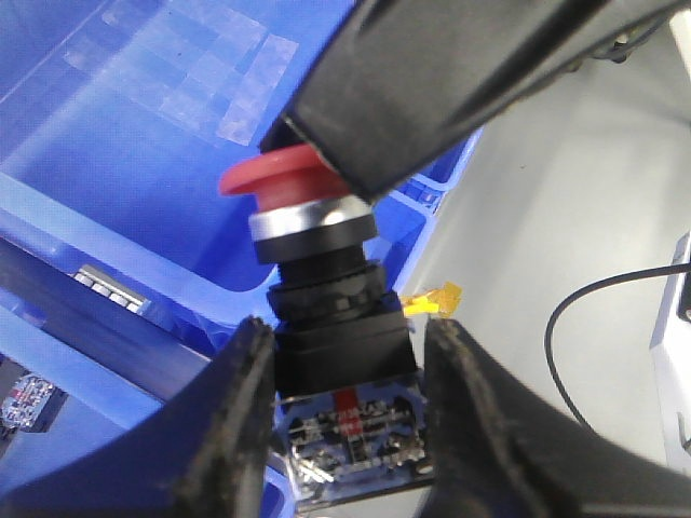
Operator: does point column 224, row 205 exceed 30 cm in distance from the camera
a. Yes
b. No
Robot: a.
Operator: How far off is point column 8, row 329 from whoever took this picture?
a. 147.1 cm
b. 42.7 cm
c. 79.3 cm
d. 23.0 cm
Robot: d.
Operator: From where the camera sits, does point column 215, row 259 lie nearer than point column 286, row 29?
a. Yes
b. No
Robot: a.
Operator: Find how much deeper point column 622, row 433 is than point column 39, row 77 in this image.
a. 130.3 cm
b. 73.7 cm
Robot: b.
